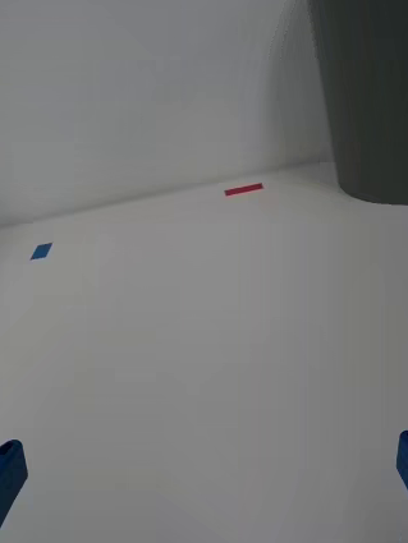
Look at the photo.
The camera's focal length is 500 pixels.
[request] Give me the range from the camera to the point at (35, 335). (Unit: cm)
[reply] 42.6 cm.
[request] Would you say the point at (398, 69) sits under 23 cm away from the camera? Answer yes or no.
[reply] No.
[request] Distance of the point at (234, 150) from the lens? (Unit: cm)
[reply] 64.5 cm.
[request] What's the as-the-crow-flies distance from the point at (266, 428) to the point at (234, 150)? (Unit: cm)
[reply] 43.6 cm.
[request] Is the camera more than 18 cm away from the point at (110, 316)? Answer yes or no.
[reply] Yes.
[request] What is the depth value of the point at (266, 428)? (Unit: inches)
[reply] 11.1 in.
